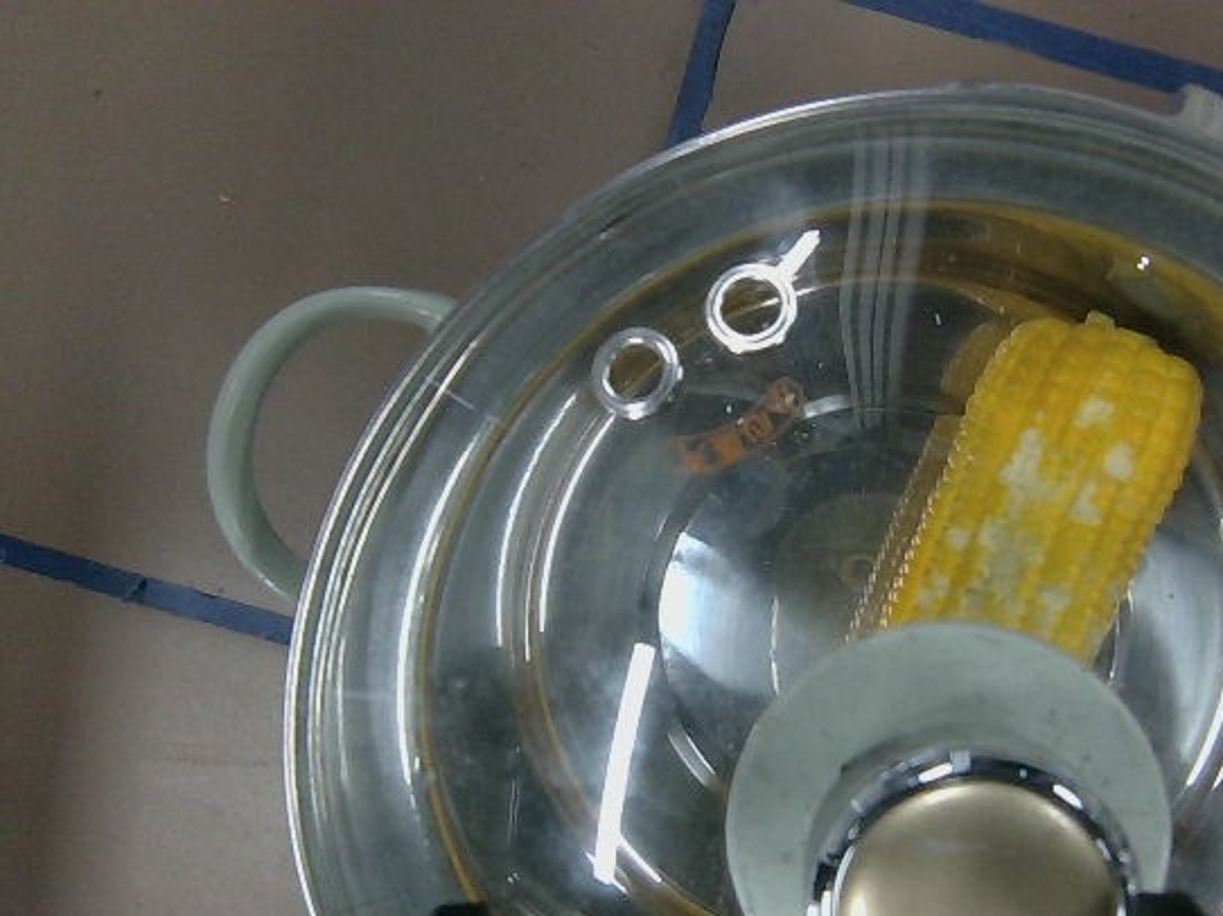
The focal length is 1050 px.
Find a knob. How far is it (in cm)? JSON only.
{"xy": [969, 914], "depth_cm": 14.0}
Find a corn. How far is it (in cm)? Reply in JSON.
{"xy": [1052, 483], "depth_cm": 22.8}
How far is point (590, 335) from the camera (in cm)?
20.5
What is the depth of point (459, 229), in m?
0.325
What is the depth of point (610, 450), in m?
0.272
